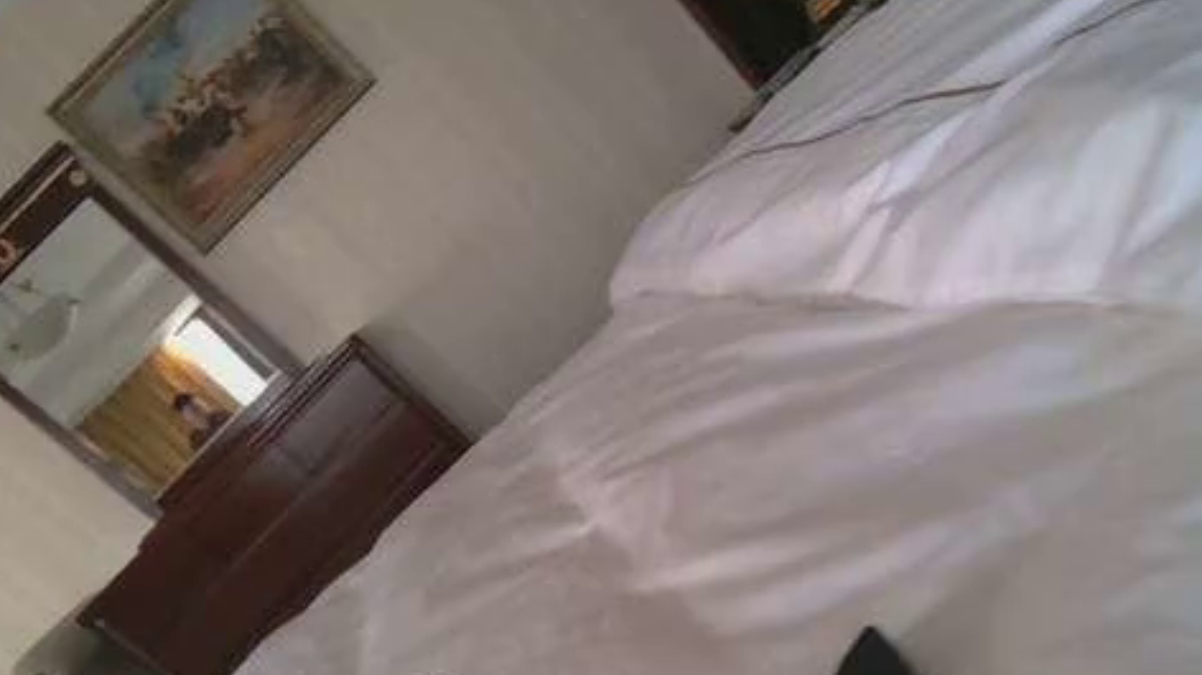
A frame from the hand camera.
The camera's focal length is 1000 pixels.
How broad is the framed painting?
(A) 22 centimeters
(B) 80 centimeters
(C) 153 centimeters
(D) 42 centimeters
B

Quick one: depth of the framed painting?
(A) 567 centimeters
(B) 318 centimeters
B

